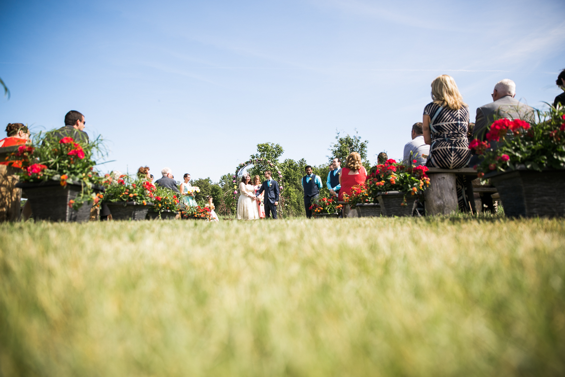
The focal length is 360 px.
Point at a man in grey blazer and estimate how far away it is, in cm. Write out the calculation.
Pixel: (500, 108)
Edge pixels: (472, 131), (515, 95)
Span in the image = √((515 − 472)² + (131 − 95)²) = 56 px
Physical span ≈ 52.1 cm
Distance = focal length × physical span ÷ span in the image = 360 × 52.1 ÷ 56 = 334.9 cm
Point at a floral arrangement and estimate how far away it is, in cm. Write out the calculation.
Pixel: (61, 164)
Edge pixels: (17, 149), (102, 178)
Span in the image = √((102 − 17)² + (178 − 149)²) = 90 px
Physical span ≈ 75.7 cm
Distance = focal length × physical span ÷ span in the image = 360 × 75.7 ÷ 90 = 302.8 cm
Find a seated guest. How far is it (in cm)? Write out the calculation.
Pixel: (448, 133)
Edge pixels: (439, 76), (461, 210)
Span in the image = √((461 − 439)² + (210 − 76)²) = 136 px
Physical span ≈ 137.0 cm
Distance = focal length × physical span ÷ span in the image = 360 × 137.0 ÷ 136 = 362.6 cm
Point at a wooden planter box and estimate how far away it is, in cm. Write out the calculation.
Pixel: (55, 201)
Edge pixels: (16, 185), (89, 211)
Span in the image = √((89 − 16)² + (211 − 185)²) = 77 px
Physical span ≈ 66.6 cm
Distance = focal length × physical span ÷ span in the image = 360 × 66.6 ÷ 77 = 311.4 cm
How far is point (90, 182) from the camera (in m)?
3.176
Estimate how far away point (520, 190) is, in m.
2.619
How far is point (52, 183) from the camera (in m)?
2.995
